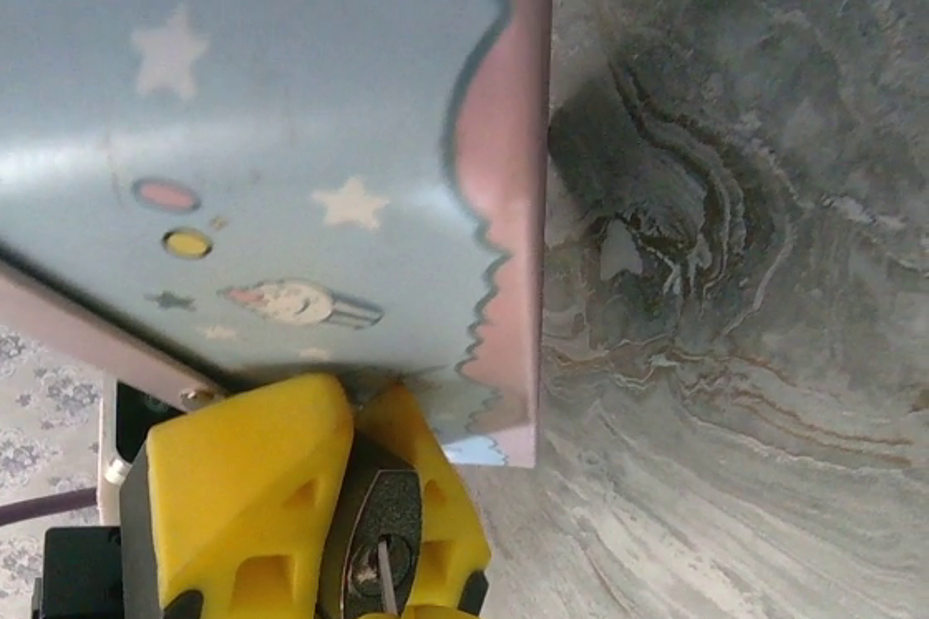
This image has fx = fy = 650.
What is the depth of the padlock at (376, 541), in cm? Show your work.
Physical size ≈ 1.6 cm
Edges: (330, 530), (419, 552)
Apparent size = √((419 − 330)² + (552 − 530)²) = 92 px
Depth = focal length × physical size / apparent size = 650 × 1.6 / 92 = 11.3 cm
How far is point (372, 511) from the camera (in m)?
0.10
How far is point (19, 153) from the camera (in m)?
0.06
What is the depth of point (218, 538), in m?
0.10
